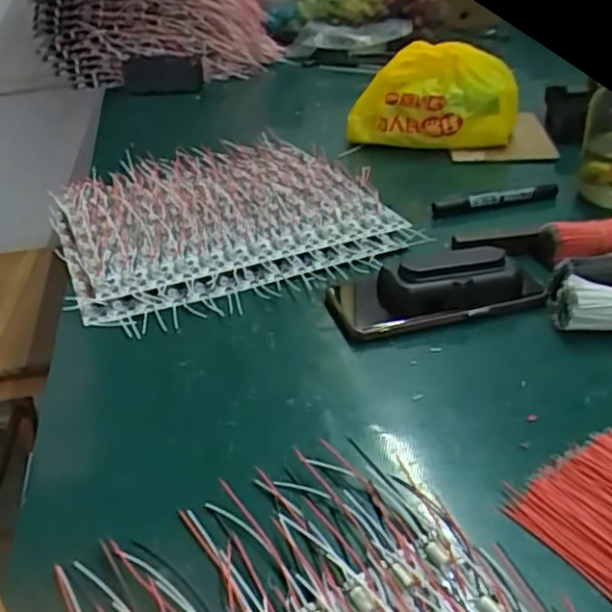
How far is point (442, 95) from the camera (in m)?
0.76
